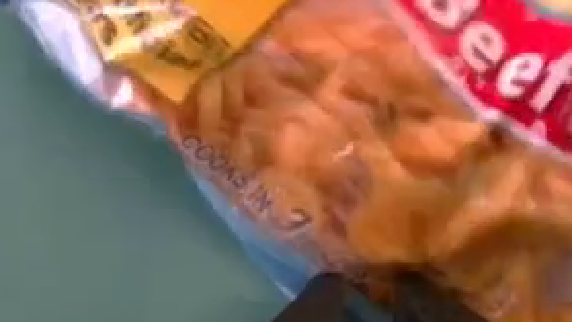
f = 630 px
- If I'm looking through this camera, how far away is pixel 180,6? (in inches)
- Estimated at 3.6in.
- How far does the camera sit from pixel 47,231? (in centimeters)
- Close to 10.3cm.
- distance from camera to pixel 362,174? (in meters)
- 0.095m, roughly.
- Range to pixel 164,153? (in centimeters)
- Pixel 164,153 sits about 11.1cm away.
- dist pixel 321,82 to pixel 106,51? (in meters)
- I get 0.031m.
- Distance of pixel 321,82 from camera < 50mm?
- Nope.
